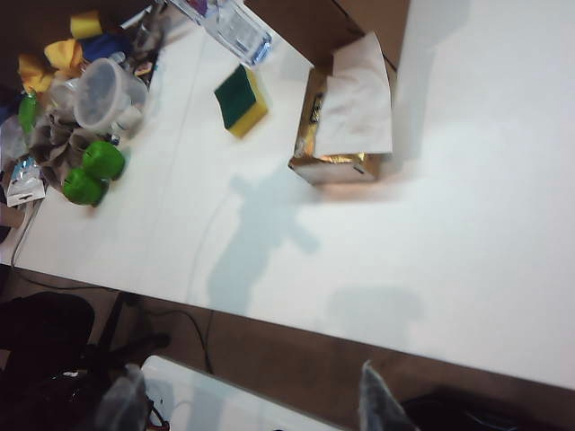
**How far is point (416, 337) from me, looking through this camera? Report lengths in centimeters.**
38.8 centimeters

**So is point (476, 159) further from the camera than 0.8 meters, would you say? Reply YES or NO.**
NO

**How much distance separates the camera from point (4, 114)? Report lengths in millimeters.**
1333 millimeters

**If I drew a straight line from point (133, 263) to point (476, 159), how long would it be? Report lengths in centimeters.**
61.3 centimeters

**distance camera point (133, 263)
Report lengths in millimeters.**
761 millimeters

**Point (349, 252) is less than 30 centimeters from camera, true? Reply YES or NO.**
NO

